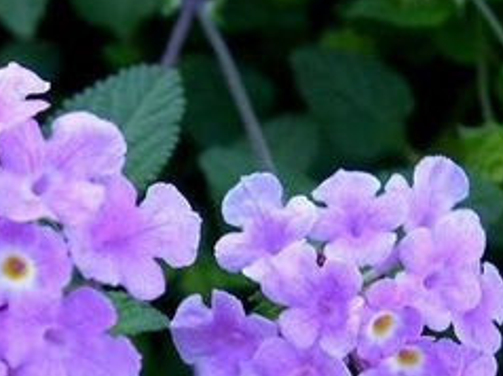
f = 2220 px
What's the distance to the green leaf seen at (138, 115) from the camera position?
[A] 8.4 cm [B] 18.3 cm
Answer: B
